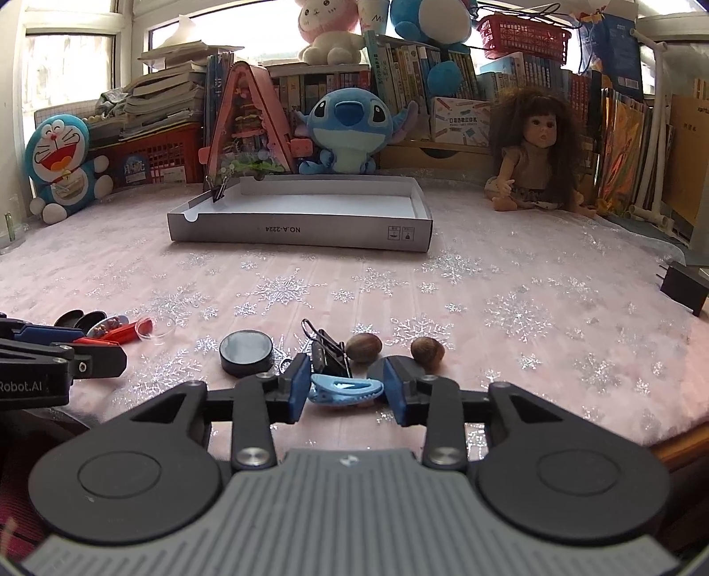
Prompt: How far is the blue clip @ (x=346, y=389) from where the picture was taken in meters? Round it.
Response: approximately 0.15 m

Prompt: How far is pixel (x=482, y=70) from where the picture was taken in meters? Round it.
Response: approximately 0.60 m

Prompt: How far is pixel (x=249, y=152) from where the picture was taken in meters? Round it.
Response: approximately 0.55 m

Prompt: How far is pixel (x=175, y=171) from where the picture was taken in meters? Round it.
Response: approximately 0.63 m

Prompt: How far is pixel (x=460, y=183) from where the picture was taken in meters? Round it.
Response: approximately 0.60 m

